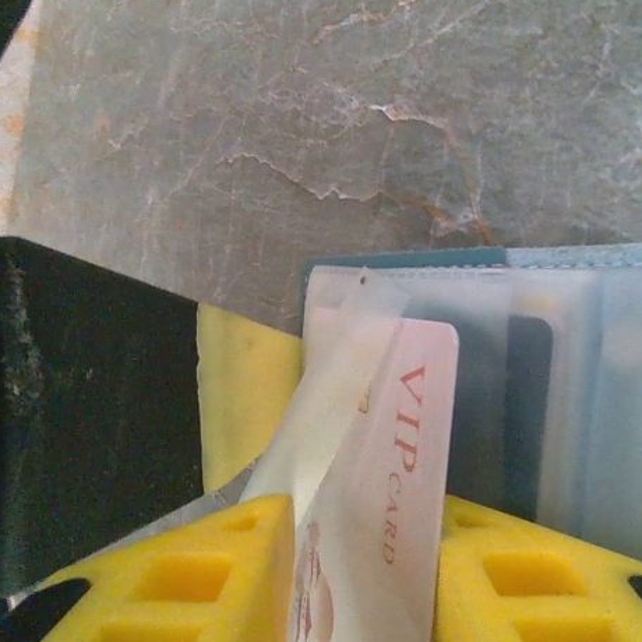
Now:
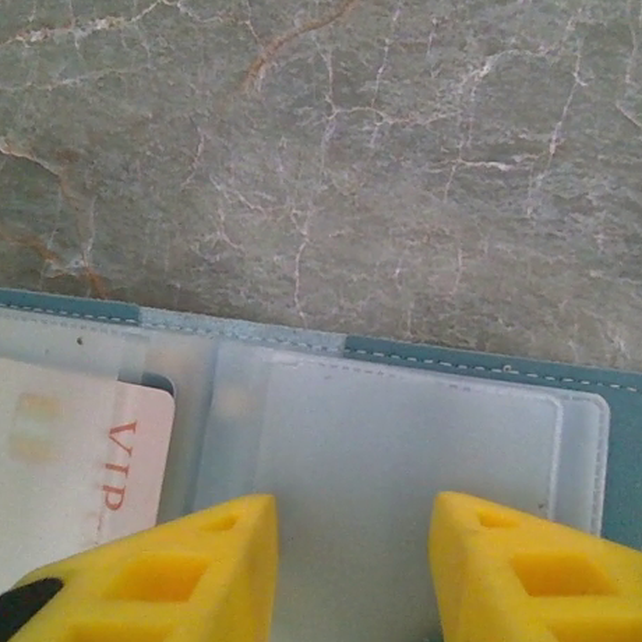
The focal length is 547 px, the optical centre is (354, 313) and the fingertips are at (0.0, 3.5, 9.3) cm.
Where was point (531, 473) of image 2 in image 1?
out of view
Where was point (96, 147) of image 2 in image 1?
[480, 87]
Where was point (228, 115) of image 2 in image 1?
out of view
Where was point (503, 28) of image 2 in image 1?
out of view
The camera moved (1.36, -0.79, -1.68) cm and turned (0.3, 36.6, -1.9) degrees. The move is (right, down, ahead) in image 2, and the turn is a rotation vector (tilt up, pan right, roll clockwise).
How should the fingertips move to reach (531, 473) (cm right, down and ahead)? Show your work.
Same point in image 1: out of view, so can't triangulate
Depth by eye ≈ 9.5 cm
Right of the camera = (x - centre x) * depth / focal length = (531 - 354) * 9.5 / 547 = 3.1 cm
Down from the camera = (y - centre y) * depth / focal length = (473 - 313) * 9.5 / 547 = 2.8 cm
From the fingertips = (right, down, depth) - fingertips = (3.1, 2.8, 9.5) - (0.0, 3.5, 9.3) = (3.1, -0.7, 0.2) cm
Between the fingers? maybe
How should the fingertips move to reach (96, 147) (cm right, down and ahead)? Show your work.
Same point in image 1: (480, 87)
Lens distortion: small
With the camera's turn undone = (480, 87) rotated by (-0.3, -36.6, 1.9) degrees = (123, 76)
Parallax in y = 76 - 147 = -71 px
Pixels from centre = 76 - 313 = -237 px
Depth = (focal length * move down - pixels from centre * move ahead) / parallax = (547 * (-0.79) - (-237) * (-1.68)) / (-71) = (-432.13 - 398.16) / (-71) = -830.29 / (-71) = 11.7 cm
Right of the camera = (x - centre x) * depth / focal length = (96 - 354) * 11.7 / 547 = -5.5 cm
Down from the camera = (y - centre y) * depth / focal length = (147 - 313) * 11.7 / 547 = -3.6 cm
From the fingertips = (right, down, depth) - fingertips = (-5.5, -3.6, 11.7) - (0.0, 3.5, 9.3) = (-5.5, -7.1, 2.4) cm
Between the fingers? no
